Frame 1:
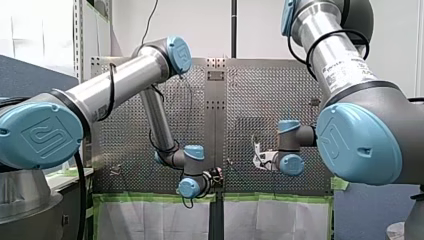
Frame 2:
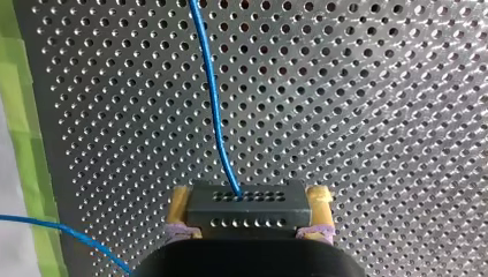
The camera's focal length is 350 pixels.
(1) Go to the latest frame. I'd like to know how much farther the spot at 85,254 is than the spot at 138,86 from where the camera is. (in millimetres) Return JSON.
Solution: {"result_mm": 119}
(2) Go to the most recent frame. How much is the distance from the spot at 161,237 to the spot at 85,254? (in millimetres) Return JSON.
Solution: {"result_mm": 121}
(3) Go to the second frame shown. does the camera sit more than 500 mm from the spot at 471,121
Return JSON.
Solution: {"result": false}
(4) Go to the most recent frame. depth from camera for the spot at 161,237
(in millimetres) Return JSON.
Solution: {"result_mm": 466}
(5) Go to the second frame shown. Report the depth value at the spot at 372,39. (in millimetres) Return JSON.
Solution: {"result_mm": 330}
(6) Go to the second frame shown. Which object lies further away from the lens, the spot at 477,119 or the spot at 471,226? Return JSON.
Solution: {"result": "spot at 471,226"}
